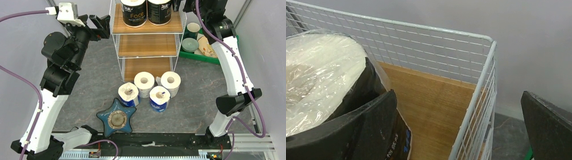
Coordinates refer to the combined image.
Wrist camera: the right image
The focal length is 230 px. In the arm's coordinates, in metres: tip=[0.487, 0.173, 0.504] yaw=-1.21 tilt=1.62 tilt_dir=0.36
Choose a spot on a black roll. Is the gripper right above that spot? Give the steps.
Black roll: pixel (319, 77)
Where the gripper would land: (465, 145)
Gap right in the picture ≈ -0.077 m
Gap up in the picture ≈ -0.004 m
Picture right, in the arm's axes = (cos(yaw), sin(yaw)) = (cos(-1.21), sin(-1.21)) = (0.353, -0.936)
Picture up, in the arm's axes = (-sin(yaw), cos(yaw)) = (0.936, 0.353)
Move = gap right × picture right + gap up × picture up = -0.077 × (0.353, -0.936) + (-0.004) × (0.936, 0.353) = (-0.031, 0.071) m
Goal = tip + move = (0.487, 0.173) + (-0.031, 0.071) = (0.456, 0.244) m
Length of the move = √((-0.031)² + 0.071²) = 0.077 m
Lined up (within 0.02 m)? 0.077 ≥ 0.02, so no
